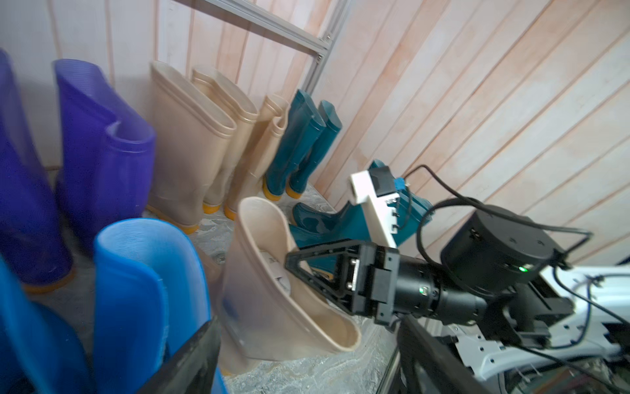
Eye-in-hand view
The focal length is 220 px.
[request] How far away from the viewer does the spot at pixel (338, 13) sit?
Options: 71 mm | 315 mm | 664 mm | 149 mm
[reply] 664 mm
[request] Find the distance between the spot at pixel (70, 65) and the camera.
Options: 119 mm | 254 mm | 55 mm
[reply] 254 mm
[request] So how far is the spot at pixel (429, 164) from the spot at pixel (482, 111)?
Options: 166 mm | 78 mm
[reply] 166 mm
